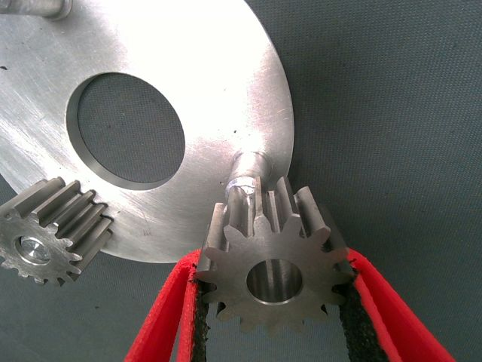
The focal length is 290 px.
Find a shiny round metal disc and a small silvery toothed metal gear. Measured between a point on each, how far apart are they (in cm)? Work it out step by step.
Shiny round metal disc: at (206, 53), depth ≈ 10.0 cm
Small silvery toothed metal gear: at (54, 229), depth ≈ 11.0 cm
Difference in the image plane ≈ 8.6 cm
Depth difference = 11.0 - 10.0 = 1.0 cm
Straight-line distance = sqrt(difference in the image plane^2 + depth difference^2) = sqrt(8.6^2 + 1.0^2) = 8.7 cm
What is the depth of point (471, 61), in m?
0.10
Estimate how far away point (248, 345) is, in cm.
18.6
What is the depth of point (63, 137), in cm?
12.1
